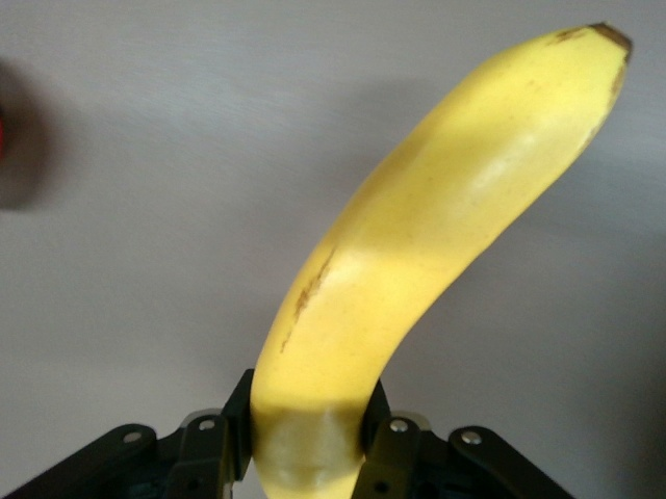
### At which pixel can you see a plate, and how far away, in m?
I don't see a plate.

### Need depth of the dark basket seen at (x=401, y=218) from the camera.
This image doesn't seem to have a dark basket in it.

